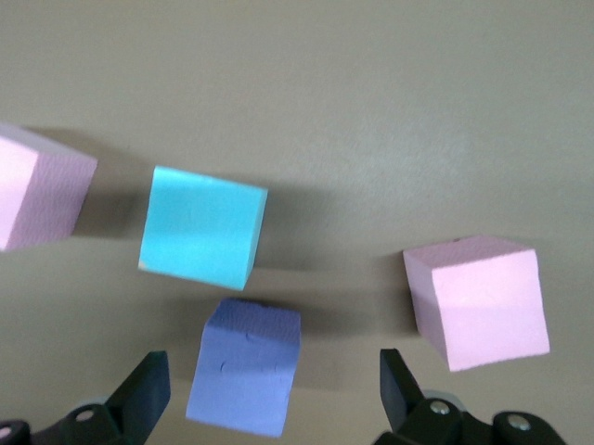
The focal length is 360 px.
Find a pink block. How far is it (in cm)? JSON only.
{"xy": [475, 285], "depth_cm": 20.1}
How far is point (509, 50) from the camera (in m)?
0.248
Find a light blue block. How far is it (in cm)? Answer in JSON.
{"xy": [202, 224], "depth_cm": 19.9}
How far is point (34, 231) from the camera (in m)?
0.220
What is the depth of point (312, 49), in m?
0.248
